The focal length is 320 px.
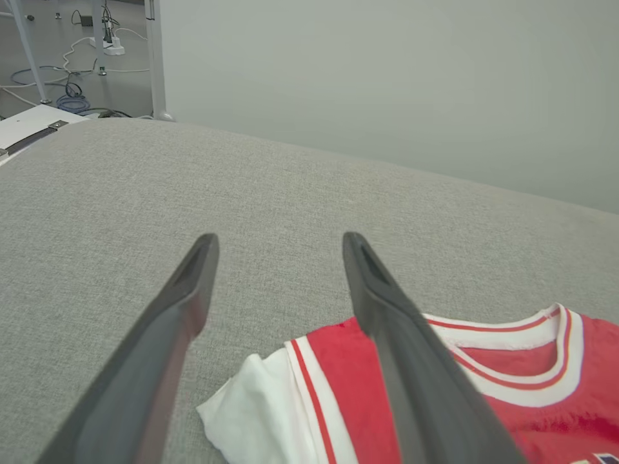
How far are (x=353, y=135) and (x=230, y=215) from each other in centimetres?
44.7

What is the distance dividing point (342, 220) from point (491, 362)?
0.518 ft

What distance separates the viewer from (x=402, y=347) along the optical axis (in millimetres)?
71

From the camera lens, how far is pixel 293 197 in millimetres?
322

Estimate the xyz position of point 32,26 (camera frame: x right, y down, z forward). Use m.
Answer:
(-1.618, -1.214, 1.562)

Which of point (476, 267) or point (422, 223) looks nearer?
point (476, 267)

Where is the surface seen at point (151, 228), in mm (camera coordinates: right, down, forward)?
(-133, -3, 251)

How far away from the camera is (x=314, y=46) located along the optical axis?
1.784ft

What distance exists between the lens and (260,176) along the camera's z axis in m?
0.34

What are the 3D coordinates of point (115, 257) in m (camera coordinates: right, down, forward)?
(-0.147, 0.020, 0.223)

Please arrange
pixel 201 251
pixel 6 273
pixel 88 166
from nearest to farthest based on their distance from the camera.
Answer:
pixel 201 251, pixel 6 273, pixel 88 166

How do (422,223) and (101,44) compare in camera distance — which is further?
(101,44)

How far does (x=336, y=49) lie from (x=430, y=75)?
17.1 cm

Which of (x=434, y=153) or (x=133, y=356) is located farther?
(x=434, y=153)

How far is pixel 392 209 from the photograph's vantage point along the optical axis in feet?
1.13

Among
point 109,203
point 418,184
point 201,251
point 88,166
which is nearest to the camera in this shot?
point 201,251

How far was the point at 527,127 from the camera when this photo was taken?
628 millimetres

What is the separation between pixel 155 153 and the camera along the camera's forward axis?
335 millimetres

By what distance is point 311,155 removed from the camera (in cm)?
41.4

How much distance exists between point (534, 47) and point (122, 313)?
2.264 ft

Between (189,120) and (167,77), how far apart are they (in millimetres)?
95

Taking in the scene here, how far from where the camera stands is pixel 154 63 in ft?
1.89

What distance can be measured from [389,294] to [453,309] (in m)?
0.21
